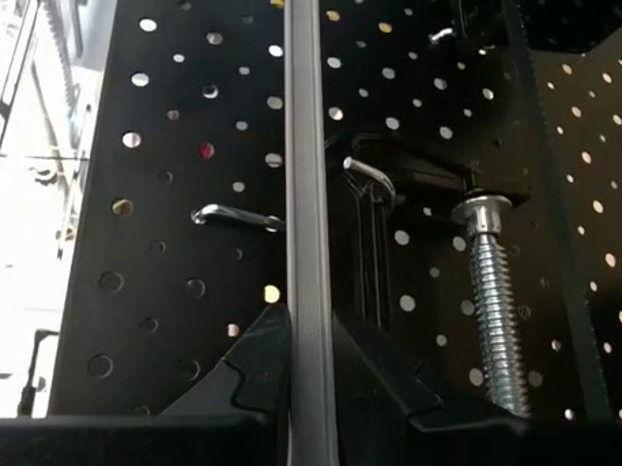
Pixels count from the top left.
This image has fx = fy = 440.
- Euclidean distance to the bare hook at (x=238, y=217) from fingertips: 5.3 centimetres
